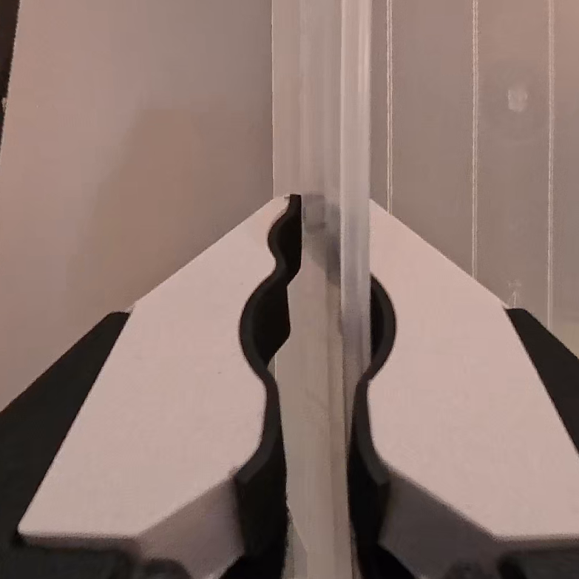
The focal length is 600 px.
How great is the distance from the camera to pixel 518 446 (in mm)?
72

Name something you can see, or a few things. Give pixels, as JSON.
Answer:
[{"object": "large clear plastic drawer", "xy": [533, 46]}]

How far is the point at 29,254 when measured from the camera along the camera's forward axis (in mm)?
251

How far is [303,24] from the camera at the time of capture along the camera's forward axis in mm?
132

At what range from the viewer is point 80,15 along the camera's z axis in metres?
0.286

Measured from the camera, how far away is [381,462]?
0.072m

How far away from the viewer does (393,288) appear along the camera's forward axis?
9.9 centimetres

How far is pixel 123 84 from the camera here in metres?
0.285

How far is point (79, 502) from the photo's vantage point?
0.227 feet
